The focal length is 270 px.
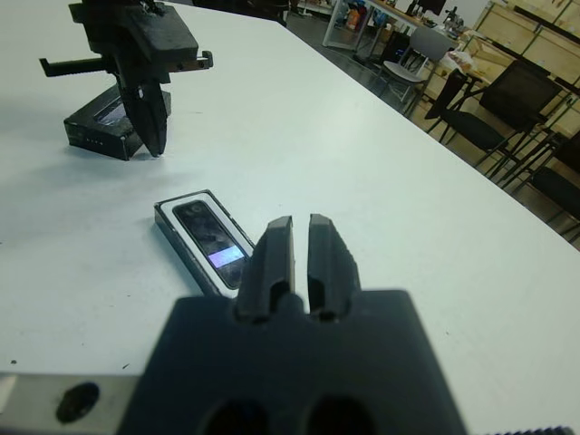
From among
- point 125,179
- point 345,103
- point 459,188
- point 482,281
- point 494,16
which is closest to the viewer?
point 125,179

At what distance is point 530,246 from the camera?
0.42 meters

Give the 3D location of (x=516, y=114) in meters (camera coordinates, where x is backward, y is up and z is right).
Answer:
(-2.114, 0.940, 1.730)

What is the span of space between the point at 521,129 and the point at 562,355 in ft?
8.23

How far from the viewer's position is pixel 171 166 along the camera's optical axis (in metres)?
0.28

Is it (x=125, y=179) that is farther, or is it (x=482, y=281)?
(x=482, y=281)

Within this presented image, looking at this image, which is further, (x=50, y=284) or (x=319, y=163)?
(x=319, y=163)

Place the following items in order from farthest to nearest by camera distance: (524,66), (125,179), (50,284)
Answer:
(524,66)
(125,179)
(50,284)

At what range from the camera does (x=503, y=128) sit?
90.31 inches

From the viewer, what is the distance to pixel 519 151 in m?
2.30

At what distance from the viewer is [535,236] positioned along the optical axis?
442mm

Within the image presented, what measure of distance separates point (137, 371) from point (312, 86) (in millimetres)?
559

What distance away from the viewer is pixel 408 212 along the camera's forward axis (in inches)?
14.43

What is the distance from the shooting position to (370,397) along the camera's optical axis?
44 mm

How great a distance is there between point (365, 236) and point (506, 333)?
17.5 cm

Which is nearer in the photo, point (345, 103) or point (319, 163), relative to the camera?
point (319, 163)

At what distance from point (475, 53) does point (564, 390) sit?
336.1 cm

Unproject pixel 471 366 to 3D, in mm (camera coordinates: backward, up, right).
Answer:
(-239, -120, 154)

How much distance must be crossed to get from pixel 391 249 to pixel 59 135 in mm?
358

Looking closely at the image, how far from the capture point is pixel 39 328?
155mm

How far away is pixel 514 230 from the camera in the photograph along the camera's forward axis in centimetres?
43.4

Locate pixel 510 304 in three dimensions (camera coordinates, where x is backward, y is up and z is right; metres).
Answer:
(-0.313, -0.084, 0.248)

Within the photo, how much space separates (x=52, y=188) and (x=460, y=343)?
381 millimetres
